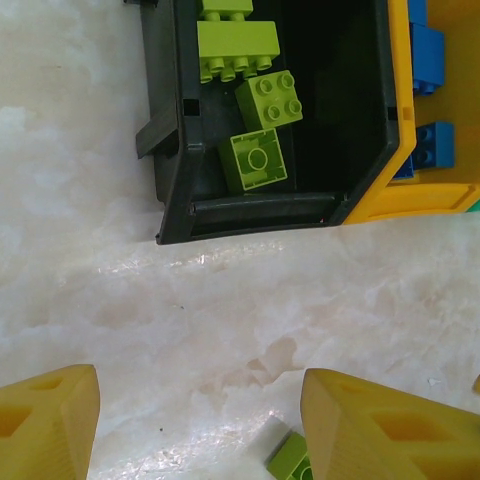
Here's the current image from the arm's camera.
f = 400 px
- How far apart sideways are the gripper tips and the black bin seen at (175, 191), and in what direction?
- 1.1 cm to the left.
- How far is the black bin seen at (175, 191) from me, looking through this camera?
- 17.7 cm from the camera.
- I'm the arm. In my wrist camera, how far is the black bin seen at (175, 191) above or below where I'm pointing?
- 1.5 cm up in the wrist view.
